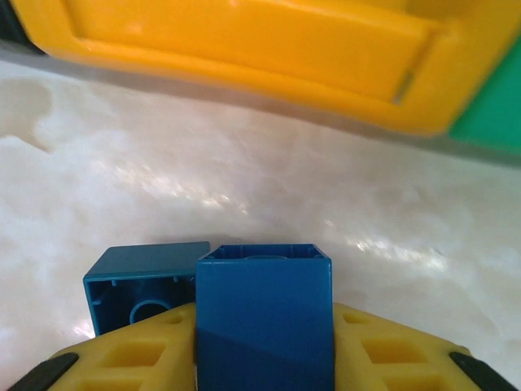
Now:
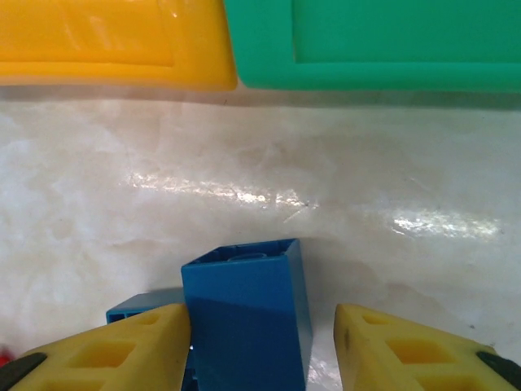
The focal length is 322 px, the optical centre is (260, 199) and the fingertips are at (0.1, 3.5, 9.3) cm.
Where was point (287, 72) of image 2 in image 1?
out of view
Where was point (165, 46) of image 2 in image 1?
[392, 83]
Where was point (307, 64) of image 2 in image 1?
out of view
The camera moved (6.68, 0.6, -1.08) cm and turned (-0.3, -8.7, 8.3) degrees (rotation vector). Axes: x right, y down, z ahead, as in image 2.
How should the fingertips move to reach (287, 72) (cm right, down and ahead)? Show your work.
In image 1: out of view, so can't triangulate
Estimated depth: about 8.0 cm
Right of the camera = (x - centre x) * depth / focal length = (287 - 260) * 8.0 / 322 = 0.7 cm
Down from the camera = (y - centre y) * depth / focal length = (72 - 199) * 8.0 / 322 = -3.2 cm
From the fingertips = (right, down, depth) - fingertips = (0.7, -3.2, 8.0) - (0.1, 3.5, 9.3) = (0.6, -6.7, -1.3) cm
Between the fingers? no
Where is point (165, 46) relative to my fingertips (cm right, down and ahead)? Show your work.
In image 1: (392, 83)
Lens distortion: small
Without the rotation = (392, 83) rotated by (0.3, 8.7, -8.3) degrees = (433, 49)
Shift in x = 433 - 165 = 268 px
Pixels from centre = 433 - 260 = 173 px
Depth = (focal length * move right - pixels from centre * move ahead) / shift = (322 * 6.68 - 173 * (-1.08)) / 268 = (2150.96 - (-186.84)) / 268 = 2337.8 / 268 = 8.7 cm
Right of the camera = (x - centre x) * depth / focal length = (165 - 260) * 8.7 / 322 = -2.6 cm
Down from the camera = (y - centre y) * depth / focal length = (46 - 199) * 8.7 / 322 = -4.1 cm
From the fingertips = (right, down, depth) - fingertips = (-2.6, -4.1, 8.7) - (0.1, 3.5, 9.3) = (-2.7, -7.6, -0.6) cm
Between the fingers? no
